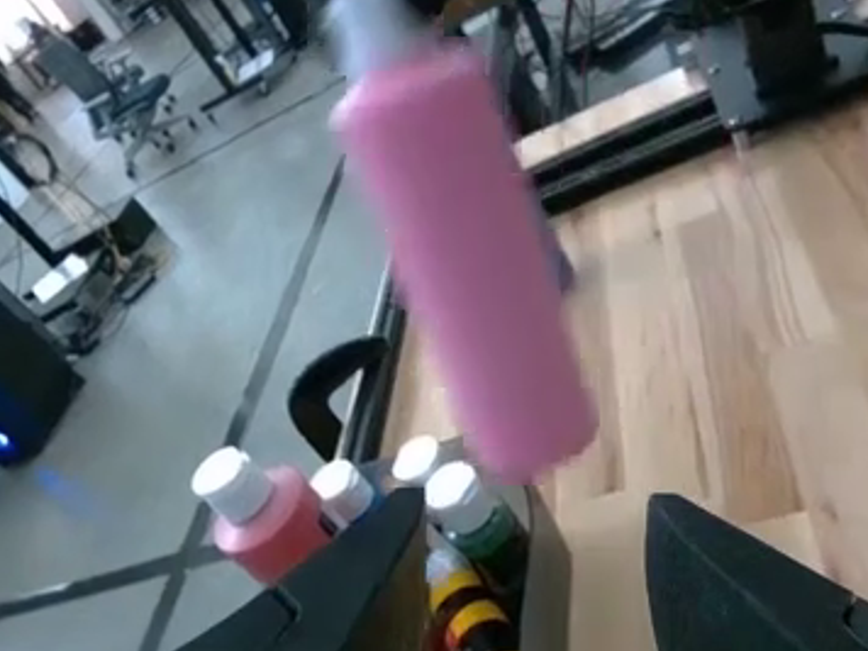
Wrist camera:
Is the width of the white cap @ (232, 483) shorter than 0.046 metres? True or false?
true
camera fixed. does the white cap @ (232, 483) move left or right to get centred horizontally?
right
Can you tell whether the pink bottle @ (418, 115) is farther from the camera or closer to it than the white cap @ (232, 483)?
closer
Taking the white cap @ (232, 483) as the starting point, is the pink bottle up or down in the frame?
up
